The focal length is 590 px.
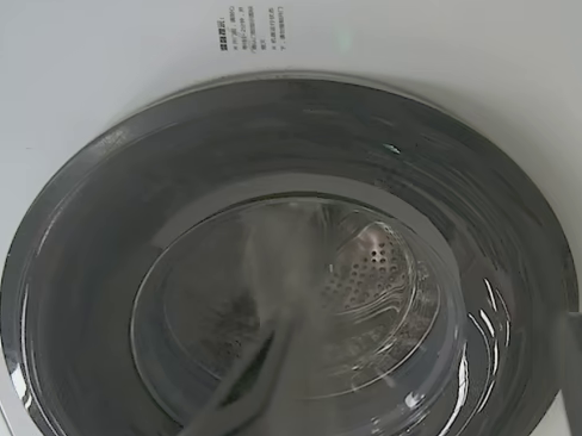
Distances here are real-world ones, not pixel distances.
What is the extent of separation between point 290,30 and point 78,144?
0.17 meters

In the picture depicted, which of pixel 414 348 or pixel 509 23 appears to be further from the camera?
pixel 414 348

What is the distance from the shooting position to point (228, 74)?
41.6 centimetres

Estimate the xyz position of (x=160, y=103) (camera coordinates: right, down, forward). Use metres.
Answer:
(-0.080, -0.073, 0.399)

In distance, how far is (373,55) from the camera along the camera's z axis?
0.41 meters

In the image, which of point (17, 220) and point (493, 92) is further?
point (17, 220)

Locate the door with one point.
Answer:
(288,300)

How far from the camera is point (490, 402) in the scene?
512mm

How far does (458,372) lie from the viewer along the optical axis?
531mm

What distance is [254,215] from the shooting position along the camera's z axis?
0.49 meters

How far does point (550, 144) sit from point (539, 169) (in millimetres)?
22

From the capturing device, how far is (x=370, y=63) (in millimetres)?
411

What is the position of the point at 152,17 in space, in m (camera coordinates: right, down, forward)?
(-0.086, -0.128, 0.404)

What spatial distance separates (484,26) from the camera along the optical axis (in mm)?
397

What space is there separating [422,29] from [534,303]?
23.4 centimetres

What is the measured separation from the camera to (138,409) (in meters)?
0.54

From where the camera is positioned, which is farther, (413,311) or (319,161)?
(413,311)

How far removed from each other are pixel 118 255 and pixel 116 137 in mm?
95
